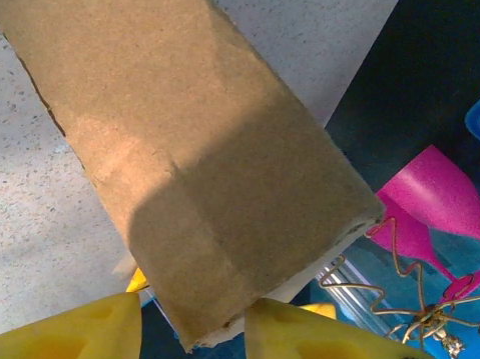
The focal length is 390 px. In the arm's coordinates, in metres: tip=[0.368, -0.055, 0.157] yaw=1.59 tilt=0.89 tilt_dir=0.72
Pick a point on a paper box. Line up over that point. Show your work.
Paper box: pixel (186, 152)
Spot straight below the gripper: (183, 304)
Error right in the picture ≈ 0.022 m
Error up in the picture ≈ 0.012 m
Picture right, in the arm's axes = (cos(yaw), sin(yaw)) = (cos(1.59), sin(1.59)) = (-0.019, 1.000)
Picture up, in the arm's axes = (-sin(yaw), cos(yaw)) = (-1.000, -0.019)
Move = error right · picture right + error up · picture up = 0.022 · (-0.019, 1.000) + 0.012 · (-1.000, -0.019) = (-0.012, 0.022) m
Goal = tip + move = (0.368, -0.055) + (-0.012, 0.022) = (0.356, -0.033) m
Length of the move = √((-0.012)² + 0.022²) = 0.025 m
Lined up before moving (within 0.02 m)? 0.025 ≥ 0.02, so no
